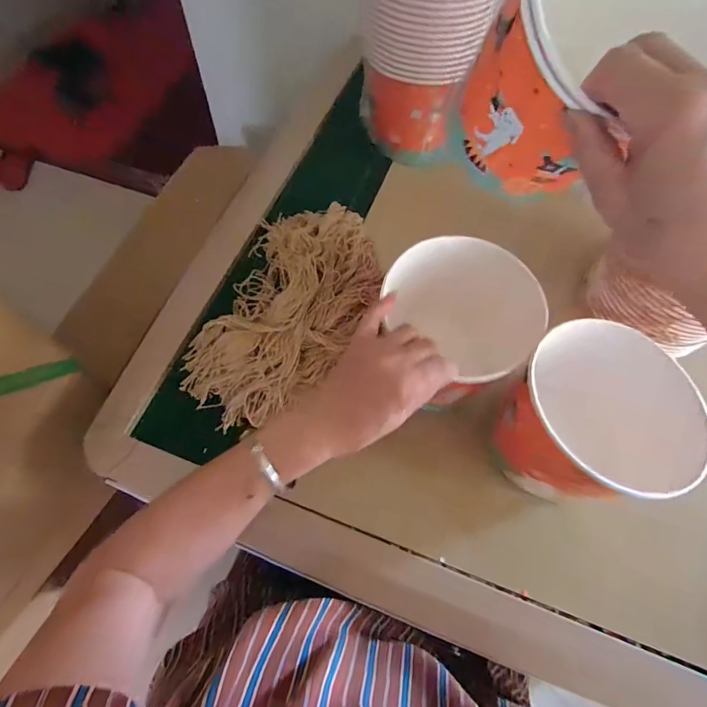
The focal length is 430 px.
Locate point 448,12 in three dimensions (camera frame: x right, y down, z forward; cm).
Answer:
(10.9, -39.2, 49.4)

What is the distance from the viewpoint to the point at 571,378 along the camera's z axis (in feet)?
1.378

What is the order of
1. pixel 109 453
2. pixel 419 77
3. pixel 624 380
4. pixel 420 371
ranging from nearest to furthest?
pixel 420 371, pixel 624 380, pixel 109 453, pixel 419 77

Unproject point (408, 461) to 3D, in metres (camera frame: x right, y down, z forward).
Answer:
(0.063, 0.124, 0.492)

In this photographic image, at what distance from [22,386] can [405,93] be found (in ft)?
2.015

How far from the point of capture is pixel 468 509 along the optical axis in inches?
19.36

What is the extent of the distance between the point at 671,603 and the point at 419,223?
0.567 metres

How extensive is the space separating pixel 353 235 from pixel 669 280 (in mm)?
365

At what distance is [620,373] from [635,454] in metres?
0.077

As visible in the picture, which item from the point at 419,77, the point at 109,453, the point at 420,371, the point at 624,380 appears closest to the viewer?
the point at 420,371

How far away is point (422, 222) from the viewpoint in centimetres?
68.8

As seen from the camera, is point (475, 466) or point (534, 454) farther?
point (475, 466)

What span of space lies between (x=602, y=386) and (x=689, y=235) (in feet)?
0.782

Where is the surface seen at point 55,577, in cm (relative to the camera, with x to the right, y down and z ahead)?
(-42.7, 32.2, 61.7)

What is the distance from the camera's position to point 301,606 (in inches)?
15.84

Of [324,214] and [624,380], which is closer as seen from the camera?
[624,380]

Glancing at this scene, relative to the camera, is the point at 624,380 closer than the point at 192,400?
Yes

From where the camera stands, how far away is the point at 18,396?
48.7cm

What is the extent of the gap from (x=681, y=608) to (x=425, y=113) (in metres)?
0.654

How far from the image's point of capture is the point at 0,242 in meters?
0.451

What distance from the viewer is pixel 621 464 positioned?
410 millimetres

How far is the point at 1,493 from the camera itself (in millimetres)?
517

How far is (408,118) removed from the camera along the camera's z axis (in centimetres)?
62.2
